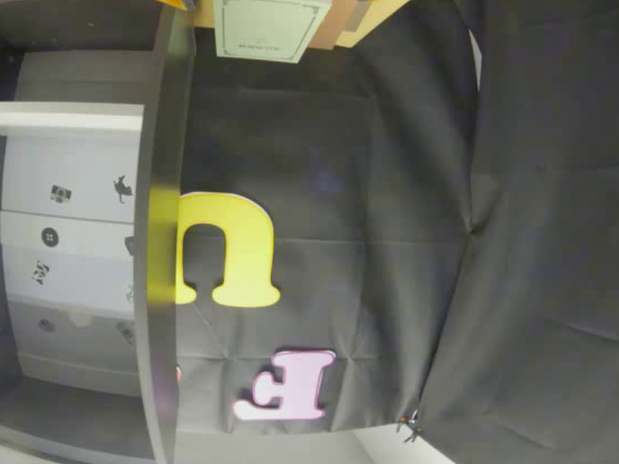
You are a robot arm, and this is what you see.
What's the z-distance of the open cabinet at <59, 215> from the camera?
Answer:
About 58.0 cm
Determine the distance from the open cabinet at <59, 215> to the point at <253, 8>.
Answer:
About 55.8 cm
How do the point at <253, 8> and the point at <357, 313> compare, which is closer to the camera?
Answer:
The point at <253, 8>
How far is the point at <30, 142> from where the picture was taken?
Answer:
About 53.3 cm
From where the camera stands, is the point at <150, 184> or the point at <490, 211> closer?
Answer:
The point at <150, 184>
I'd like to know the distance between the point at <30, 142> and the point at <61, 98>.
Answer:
About 13.6 cm
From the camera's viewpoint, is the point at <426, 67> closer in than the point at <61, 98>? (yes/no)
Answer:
No
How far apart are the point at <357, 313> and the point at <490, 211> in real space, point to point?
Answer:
About 48.1 cm
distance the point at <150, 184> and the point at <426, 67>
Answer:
About 86.2 cm
